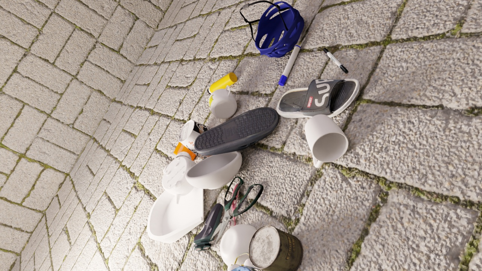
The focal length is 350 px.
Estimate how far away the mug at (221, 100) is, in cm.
121.0
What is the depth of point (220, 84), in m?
1.343
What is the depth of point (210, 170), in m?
0.990
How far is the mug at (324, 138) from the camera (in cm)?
79.2
